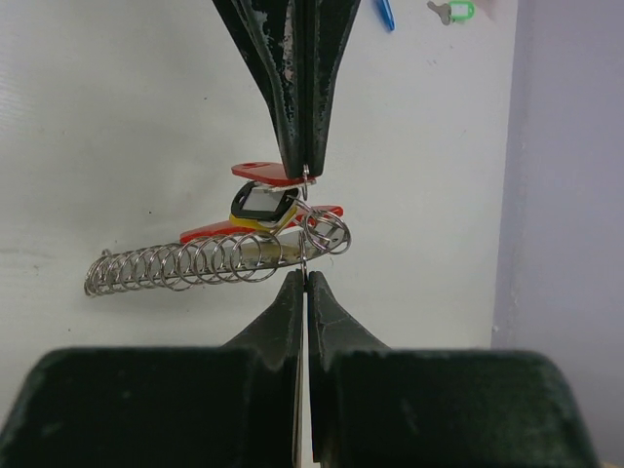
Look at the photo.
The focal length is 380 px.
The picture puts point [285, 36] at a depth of 9.9 centimetres.
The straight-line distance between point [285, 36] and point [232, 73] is 22.1 centimetres.
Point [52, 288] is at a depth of 22.5 centimetres.
